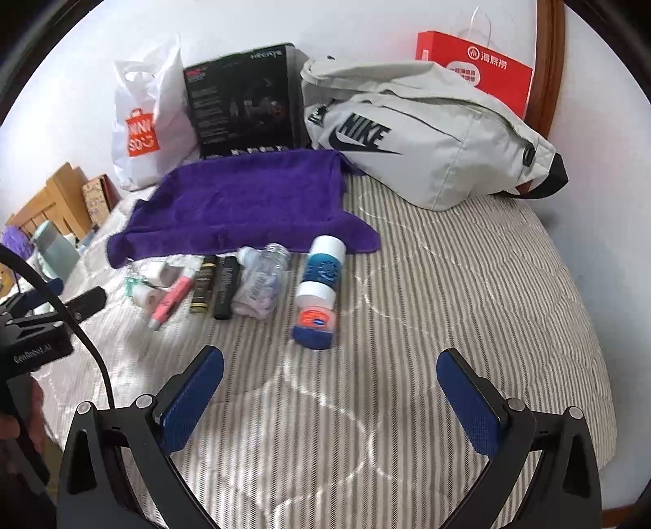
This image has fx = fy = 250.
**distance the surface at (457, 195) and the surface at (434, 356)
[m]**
0.231

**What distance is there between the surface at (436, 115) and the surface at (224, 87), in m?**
0.367

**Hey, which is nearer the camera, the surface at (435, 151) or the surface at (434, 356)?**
surface at (434, 356)

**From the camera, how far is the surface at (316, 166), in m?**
0.385

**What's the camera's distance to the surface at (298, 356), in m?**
0.209

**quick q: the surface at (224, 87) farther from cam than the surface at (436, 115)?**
Yes

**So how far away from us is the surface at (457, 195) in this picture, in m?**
0.309

